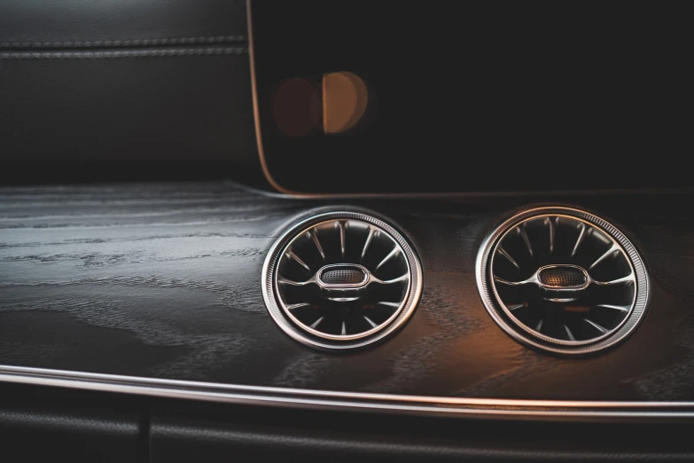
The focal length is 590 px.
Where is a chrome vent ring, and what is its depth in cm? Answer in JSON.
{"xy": [563, 281], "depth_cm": 27.8}
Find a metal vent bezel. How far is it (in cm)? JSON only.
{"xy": [539, 337], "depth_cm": 26.7}
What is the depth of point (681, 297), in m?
0.280
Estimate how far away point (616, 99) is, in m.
0.320
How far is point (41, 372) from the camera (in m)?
0.270
